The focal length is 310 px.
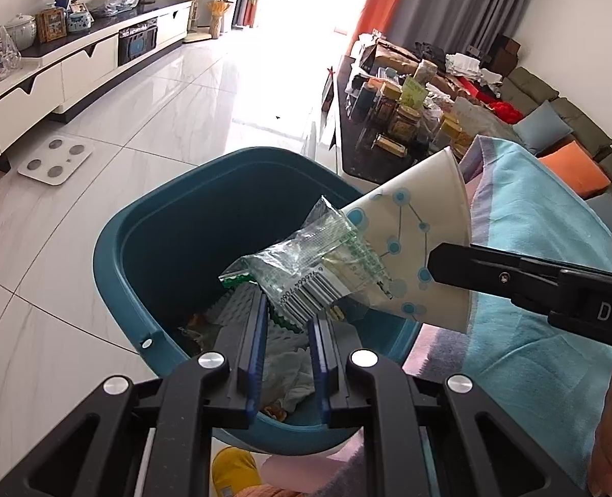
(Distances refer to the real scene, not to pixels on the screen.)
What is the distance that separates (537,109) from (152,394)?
2.344m

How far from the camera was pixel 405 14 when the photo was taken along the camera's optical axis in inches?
90.30

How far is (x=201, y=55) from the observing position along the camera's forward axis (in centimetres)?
187.8

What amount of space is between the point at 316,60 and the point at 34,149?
2.316 meters

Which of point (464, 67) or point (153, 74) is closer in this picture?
point (153, 74)

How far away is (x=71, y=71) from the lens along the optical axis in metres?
0.948

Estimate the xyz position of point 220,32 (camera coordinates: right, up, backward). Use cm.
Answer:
(-75.8, 194.4, -227.1)

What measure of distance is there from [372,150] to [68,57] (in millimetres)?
1349

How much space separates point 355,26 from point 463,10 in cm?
115.9

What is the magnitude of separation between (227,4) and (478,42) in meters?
2.469

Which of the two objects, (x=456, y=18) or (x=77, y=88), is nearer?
(x=77, y=88)

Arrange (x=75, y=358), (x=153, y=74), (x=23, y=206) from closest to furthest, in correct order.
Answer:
(x=75, y=358)
(x=23, y=206)
(x=153, y=74)

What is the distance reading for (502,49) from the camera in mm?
2079

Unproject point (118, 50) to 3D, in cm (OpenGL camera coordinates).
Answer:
(-100.7, 105.1, -120.9)

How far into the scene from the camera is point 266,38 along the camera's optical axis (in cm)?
251.7

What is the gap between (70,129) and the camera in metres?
1.034

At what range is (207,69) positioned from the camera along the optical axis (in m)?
1.742

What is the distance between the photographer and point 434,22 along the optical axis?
2.287 m

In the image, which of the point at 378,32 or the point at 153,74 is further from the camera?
the point at 378,32

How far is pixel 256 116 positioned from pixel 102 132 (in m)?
0.790

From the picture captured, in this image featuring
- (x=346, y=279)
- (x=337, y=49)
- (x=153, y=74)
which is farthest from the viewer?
(x=337, y=49)

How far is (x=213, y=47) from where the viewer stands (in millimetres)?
2059

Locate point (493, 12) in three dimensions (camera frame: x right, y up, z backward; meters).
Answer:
(1.937, 2.236, -1.996)
